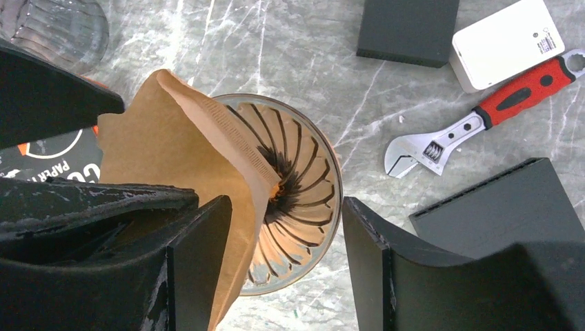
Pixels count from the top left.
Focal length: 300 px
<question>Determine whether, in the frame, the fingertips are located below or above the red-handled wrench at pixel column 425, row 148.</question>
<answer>below</answer>
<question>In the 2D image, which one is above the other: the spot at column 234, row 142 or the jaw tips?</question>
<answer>the spot at column 234, row 142</answer>
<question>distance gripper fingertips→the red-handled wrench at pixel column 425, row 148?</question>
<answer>24.7 cm</answer>
